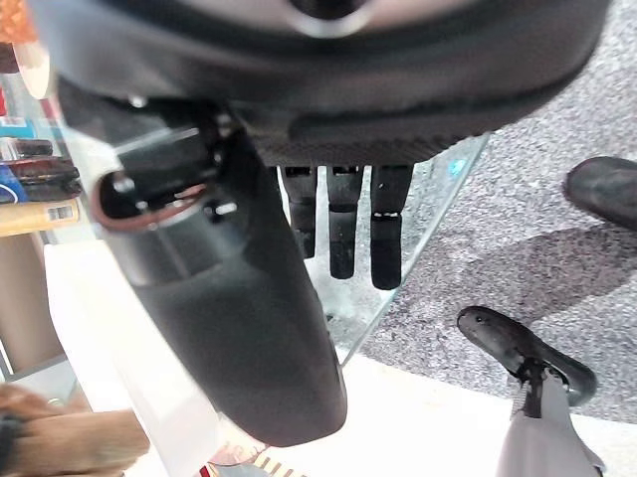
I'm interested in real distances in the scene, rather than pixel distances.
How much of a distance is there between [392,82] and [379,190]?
0.092m

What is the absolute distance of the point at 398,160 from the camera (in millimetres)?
79

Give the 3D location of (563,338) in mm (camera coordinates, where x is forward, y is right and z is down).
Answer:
(468, 383, 145)

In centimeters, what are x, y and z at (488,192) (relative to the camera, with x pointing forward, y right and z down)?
(49.2, 27.8, -8.9)

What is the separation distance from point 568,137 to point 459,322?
33.2cm

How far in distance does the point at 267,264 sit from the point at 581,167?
0.537 meters

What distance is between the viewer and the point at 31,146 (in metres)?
0.533

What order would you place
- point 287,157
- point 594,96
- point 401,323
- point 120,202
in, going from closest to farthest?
point 120,202 < point 287,157 < point 594,96 < point 401,323

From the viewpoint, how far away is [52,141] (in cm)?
54.6

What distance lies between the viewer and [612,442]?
45.3cm

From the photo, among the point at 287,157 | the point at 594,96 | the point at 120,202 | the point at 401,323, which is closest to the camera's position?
the point at 120,202

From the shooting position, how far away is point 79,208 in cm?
48.9

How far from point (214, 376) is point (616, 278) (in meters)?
0.561

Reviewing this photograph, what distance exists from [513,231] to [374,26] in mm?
540

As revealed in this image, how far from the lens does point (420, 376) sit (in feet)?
2.043

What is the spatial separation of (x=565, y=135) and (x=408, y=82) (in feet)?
1.733

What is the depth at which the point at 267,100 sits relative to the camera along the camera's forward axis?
0.048 meters

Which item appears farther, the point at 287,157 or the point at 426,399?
the point at 426,399

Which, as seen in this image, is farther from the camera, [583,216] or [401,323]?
[401,323]

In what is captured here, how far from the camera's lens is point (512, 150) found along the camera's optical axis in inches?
18.52

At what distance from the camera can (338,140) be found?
59 mm

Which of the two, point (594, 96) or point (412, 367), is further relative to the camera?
point (412, 367)

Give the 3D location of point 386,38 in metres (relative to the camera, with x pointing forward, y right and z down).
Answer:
(0.040, 0.009, -0.028)
